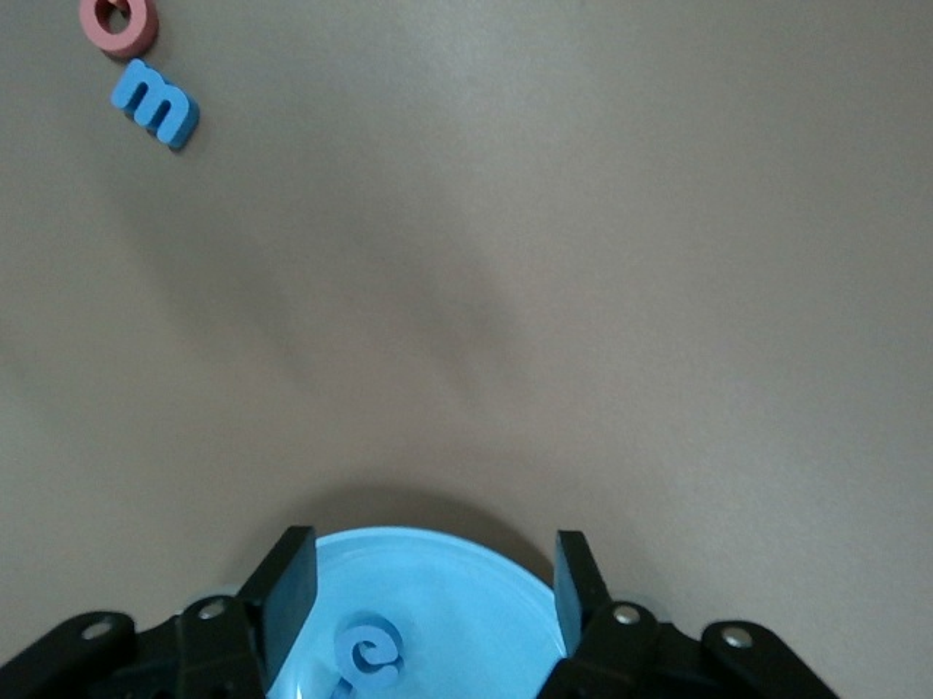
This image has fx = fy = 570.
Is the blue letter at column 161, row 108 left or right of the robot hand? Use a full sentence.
To center on the blue letter at column 161, row 108, the arm must translate left.
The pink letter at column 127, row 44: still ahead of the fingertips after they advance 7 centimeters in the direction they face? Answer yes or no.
Yes.
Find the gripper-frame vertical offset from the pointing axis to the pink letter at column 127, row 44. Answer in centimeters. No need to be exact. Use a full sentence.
The up/down move of the end effector in its own frame that lines it up with the pink letter at column 127, row 44 is 19 centimeters up.
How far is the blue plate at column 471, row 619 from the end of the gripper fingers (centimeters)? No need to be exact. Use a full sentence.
Right now, the blue plate at column 471, row 619 is 11 centimeters from the gripper tips.
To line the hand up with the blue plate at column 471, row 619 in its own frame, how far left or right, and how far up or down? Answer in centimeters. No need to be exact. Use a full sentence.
To center the blue plate at column 471, row 619 on the tool axis, the gripper moves 1 centimeter right and 7 centimeters down.
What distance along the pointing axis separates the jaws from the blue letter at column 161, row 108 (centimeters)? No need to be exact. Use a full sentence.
The remaining forward travel before the fingers are even with the blue letter at column 161, row 108 is 10 centimeters.
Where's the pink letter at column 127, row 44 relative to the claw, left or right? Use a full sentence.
Compared with the jaws, the pink letter at column 127, row 44 is off to the left.
